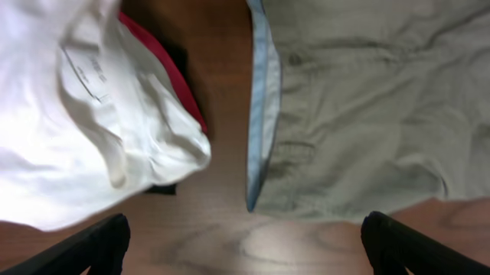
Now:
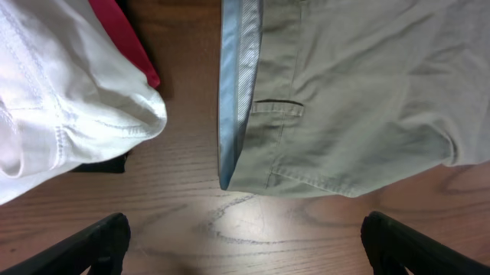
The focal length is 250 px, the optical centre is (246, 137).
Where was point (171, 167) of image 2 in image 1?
[209, 193]
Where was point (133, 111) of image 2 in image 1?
[191, 149]
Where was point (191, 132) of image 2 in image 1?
[226, 166]
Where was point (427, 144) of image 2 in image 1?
[422, 181]
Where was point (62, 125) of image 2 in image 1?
[149, 158]
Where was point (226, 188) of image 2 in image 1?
[251, 210]
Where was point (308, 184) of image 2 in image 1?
[319, 210]
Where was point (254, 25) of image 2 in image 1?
[276, 87]
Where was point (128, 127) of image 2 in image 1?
[186, 161]
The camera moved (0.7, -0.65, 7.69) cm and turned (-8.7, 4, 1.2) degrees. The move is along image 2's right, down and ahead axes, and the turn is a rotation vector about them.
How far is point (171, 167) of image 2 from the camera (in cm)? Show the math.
Match in image 1: (209, 193)
Lens distortion: small
With the camera's turn undone = (209, 193) rotated by (8.7, -4, -1.2) degrees = (193, 156)
Shift in x = 193 - 171 = 22 px
Pixels from centre = 193 - 246 = -53 px
Depth = (focal length × move right - pixels from centre × move ahead) / shift = (250 × 0.7 - (-53) × 7.69) / 22 = (175 - (-407.57)) / 22 = 582.57 / 22 = 26.5 cm
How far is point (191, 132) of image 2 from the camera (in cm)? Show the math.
Match in image 1: (226, 166)
Lens distortion: small
With the camera's turn undone = (226, 166) rotated by (8.7, -4, -1.2) degrees = (209, 129)
Shift in x = 209 - 191 = 18 px
Pixels from centre = 209 - 246 = -37 px
Depth = (focal length × move right - pixels from centre × move ahead) / shift = (250 × 0.7 - (-37) × 7.69) / 18 = (175 - (-284.53)) / 18 = 459.53 / 18 = 25.5 cm
